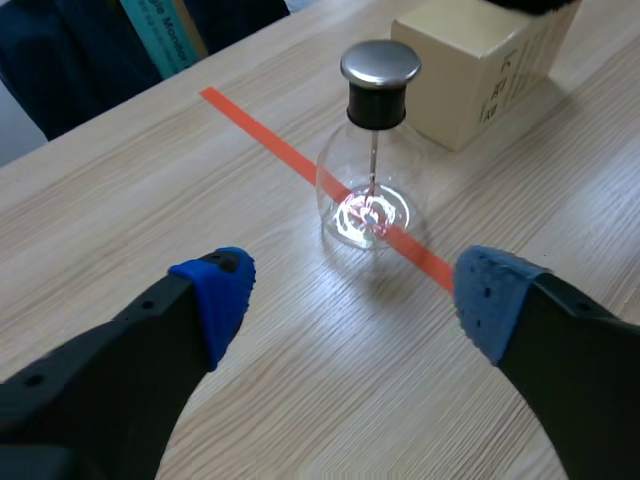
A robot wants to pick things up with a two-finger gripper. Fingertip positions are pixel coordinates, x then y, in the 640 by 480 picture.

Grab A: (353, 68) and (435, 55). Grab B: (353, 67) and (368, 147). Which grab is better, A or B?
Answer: B

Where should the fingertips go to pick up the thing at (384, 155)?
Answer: [[327, 110], [432, 111]]

